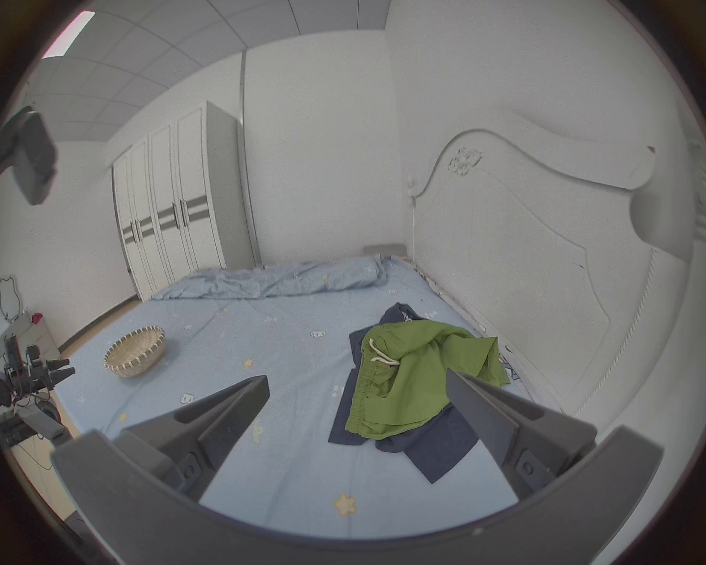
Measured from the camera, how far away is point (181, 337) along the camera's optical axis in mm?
589

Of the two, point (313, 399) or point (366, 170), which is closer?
point (313, 399)

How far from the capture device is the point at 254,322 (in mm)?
696

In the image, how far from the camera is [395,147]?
5.084 ft

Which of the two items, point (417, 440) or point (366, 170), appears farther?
point (366, 170)

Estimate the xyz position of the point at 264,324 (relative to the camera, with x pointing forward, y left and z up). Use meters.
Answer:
(0.681, 0.335, -0.159)

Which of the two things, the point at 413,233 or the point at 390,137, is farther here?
the point at 390,137

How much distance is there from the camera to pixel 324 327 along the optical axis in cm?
64.9

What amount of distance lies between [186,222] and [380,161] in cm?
184.8

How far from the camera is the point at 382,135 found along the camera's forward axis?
4.951 feet

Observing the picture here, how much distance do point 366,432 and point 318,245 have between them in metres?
1.78

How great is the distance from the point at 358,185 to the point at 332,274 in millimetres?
1152

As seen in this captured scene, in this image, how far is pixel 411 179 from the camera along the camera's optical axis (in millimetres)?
1196

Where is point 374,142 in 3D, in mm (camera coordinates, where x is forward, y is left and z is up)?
(1538, -213, 1320)

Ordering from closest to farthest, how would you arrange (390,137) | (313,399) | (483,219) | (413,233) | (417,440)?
1. (417,440)
2. (313,399)
3. (483,219)
4. (413,233)
5. (390,137)

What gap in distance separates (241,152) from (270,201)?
61.2 cm

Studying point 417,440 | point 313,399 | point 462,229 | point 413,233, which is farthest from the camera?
point 413,233

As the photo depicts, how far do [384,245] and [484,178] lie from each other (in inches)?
54.08

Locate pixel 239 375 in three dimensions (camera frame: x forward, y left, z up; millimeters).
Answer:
(442, 304, -252)

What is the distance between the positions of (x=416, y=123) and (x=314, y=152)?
1.01 m

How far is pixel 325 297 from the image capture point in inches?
34.46

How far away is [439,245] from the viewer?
2.795ft

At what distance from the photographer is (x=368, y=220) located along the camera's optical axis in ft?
5.96
